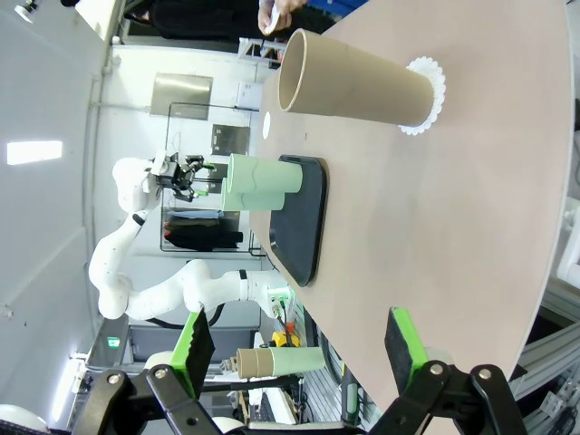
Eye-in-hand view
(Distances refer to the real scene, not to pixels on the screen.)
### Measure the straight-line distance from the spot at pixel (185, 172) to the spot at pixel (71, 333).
It comes to 352.2 centimeters.

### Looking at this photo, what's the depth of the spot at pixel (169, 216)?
Close to 429.8 centimeters.

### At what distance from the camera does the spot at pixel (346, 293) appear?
Around 51.3 centimeters.

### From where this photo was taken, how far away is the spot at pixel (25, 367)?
199.0 centimeters, roughly.

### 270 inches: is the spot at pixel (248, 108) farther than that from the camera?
Nope.

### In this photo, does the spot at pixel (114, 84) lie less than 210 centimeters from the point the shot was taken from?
Nope.

